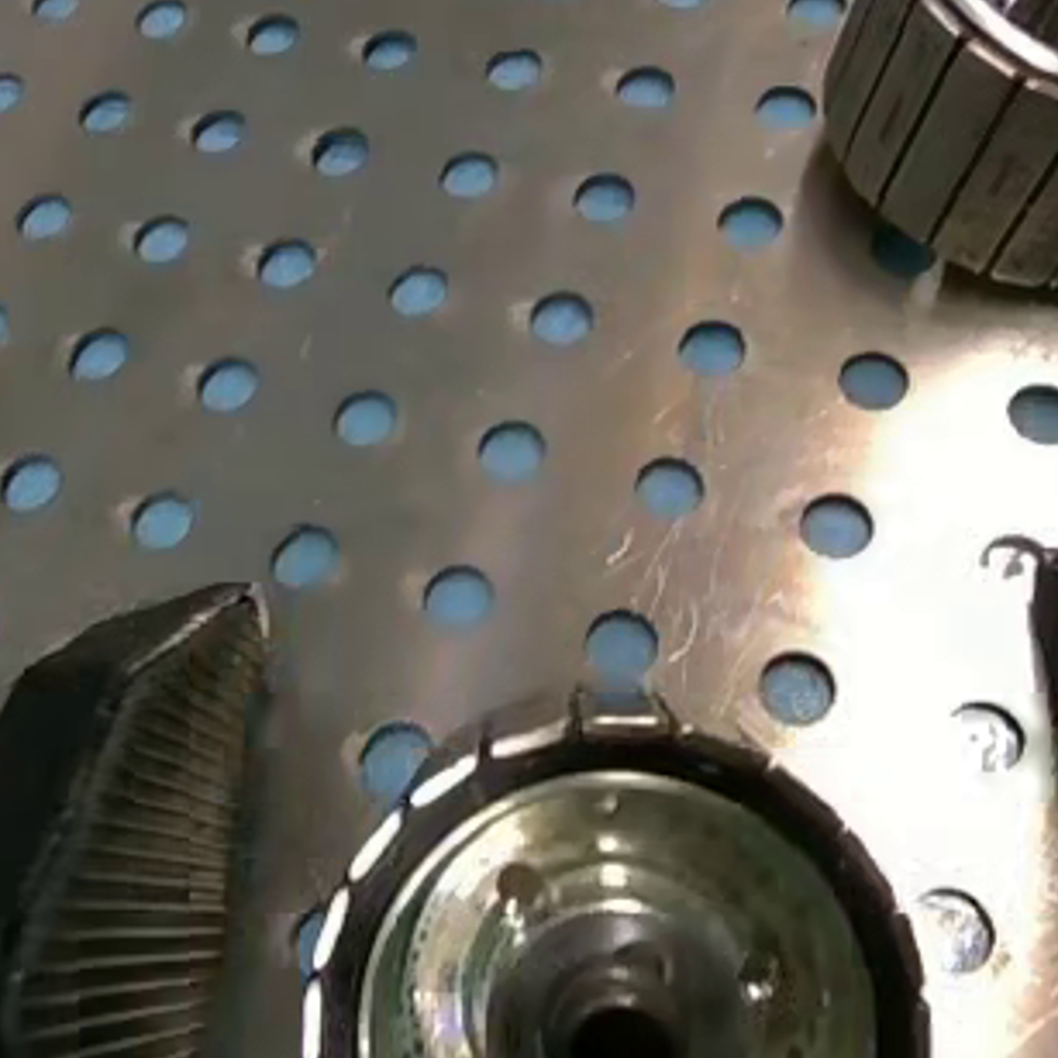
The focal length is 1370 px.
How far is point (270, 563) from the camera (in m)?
0.125
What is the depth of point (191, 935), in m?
0.093
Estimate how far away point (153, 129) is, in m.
0.154
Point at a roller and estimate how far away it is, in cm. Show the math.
Position in the image: (618, 970)
Opposite edges: (315, 968), (911, 968)
Size in the image = 911 - 315 = 596 px
Real size ≈ 3.7 cm
Distance = focal length × real size / size in the image = 1370 × 3.7 / 596 = 8.5 cm
